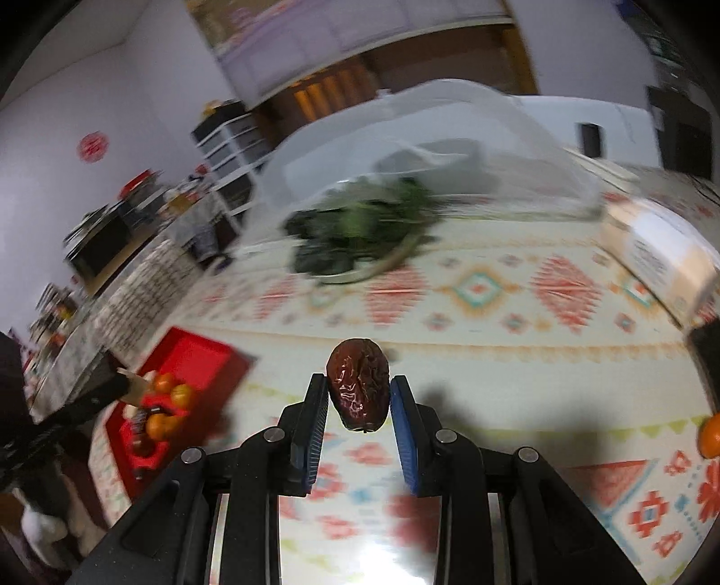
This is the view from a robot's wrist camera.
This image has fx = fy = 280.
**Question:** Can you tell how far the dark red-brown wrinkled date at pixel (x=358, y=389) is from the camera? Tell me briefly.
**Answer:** Its depth is about 10.9cm.

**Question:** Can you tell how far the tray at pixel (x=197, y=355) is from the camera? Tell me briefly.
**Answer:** Its depth is about 36.4cm.

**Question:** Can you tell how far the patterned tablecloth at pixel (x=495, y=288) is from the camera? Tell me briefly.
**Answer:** Its depth is about 24.5cm.

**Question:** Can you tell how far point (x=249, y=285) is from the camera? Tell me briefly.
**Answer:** Its depth is about 46.0cm.

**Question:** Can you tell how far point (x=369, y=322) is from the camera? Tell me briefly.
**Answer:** Its depth is about 28.0cm.

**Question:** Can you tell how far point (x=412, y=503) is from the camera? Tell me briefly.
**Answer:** Its depth is about 14.4cm.

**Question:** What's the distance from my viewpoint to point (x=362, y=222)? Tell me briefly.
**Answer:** Maybe 31.8cm.

